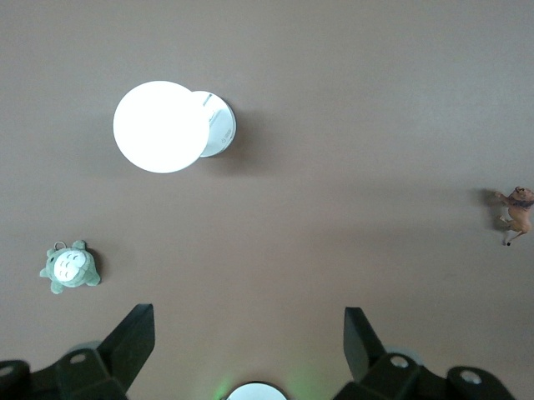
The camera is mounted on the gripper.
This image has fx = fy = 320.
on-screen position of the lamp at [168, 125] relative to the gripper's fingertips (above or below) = above
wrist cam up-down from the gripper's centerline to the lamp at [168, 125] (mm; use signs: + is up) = +138
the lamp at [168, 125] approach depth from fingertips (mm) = 246
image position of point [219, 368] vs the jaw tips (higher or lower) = lower
